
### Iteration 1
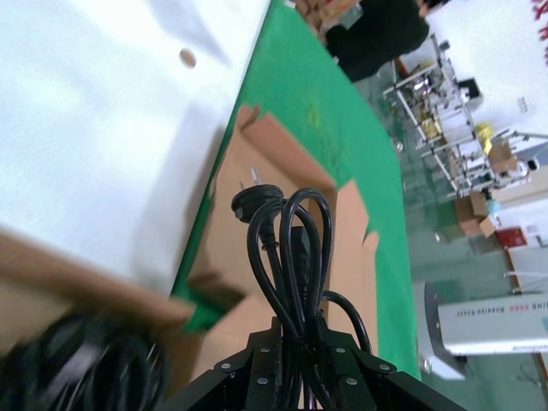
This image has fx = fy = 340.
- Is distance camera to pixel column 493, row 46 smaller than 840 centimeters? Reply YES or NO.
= YES

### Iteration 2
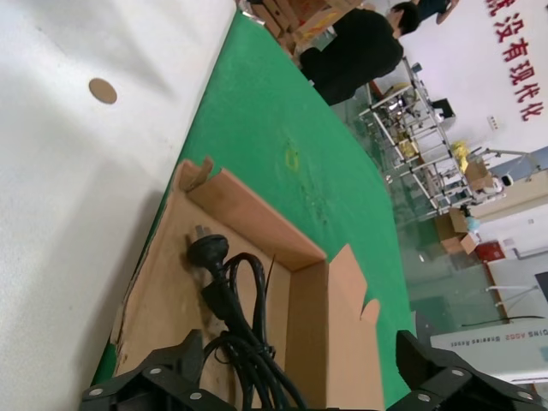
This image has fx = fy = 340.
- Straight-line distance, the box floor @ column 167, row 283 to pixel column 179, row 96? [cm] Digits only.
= 22
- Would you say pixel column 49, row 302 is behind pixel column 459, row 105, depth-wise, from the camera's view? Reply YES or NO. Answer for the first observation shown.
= NO
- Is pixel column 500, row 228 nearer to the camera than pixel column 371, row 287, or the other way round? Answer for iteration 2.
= pixel column 371, row 287
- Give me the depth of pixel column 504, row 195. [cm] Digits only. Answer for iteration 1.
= 545
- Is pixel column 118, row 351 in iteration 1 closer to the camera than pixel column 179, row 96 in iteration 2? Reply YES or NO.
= YES
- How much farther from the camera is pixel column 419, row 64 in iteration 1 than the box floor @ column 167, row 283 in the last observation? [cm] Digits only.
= 447
